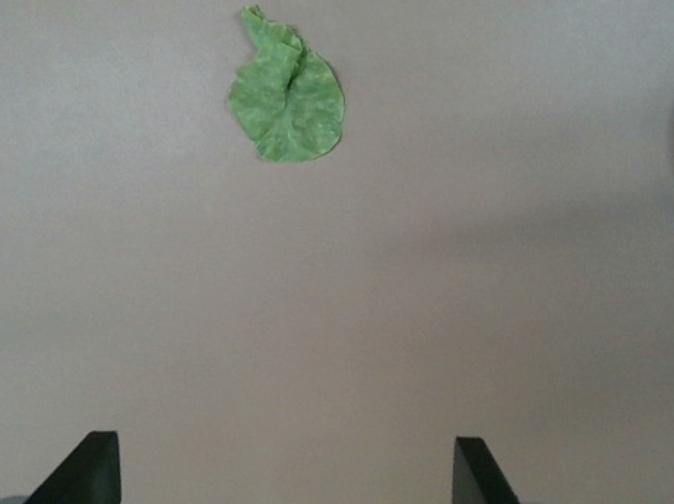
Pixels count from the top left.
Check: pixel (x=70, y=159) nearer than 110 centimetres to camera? Yes
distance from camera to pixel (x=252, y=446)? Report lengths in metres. 0.636 metres
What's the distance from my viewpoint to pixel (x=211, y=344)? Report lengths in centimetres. 60.7 centimetres
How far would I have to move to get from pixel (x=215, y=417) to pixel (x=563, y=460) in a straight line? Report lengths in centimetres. 39.4 centimetres
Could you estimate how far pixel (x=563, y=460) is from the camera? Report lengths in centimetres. 64.1 centimetres
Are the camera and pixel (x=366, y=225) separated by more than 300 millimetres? Yes
